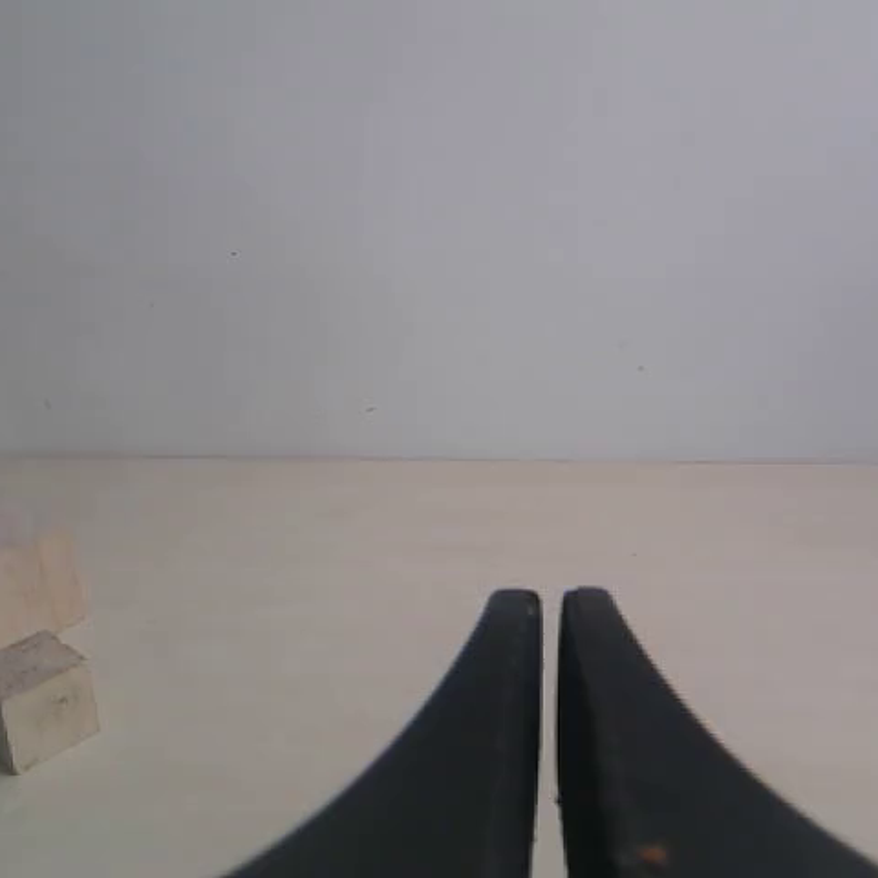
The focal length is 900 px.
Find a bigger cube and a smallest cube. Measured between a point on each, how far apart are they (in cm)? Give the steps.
Bigger cube: at (22, 584), depth ≈ 48.1 cm
Smallest cube: at (33, 699), depth ≈ 39.9 cm
Gap in the image plane ≈ 6.2 cm
Depth gap = 48.1 − 39.9 = 8.2 cm
Total distance = √(gap in the image plane² + depth gap²) = √(6.2² + 8.2²) = 10.3 cm
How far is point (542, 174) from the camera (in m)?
0.61
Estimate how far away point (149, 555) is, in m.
0.56
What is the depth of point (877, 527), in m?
0.62
